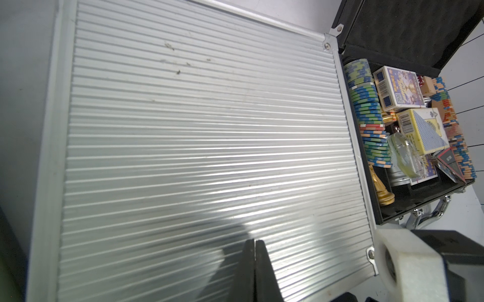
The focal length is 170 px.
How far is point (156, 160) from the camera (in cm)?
9.1
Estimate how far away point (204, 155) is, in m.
0.101
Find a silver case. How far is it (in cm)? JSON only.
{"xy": [197, 130], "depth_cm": 10.2}
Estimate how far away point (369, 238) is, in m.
0.145
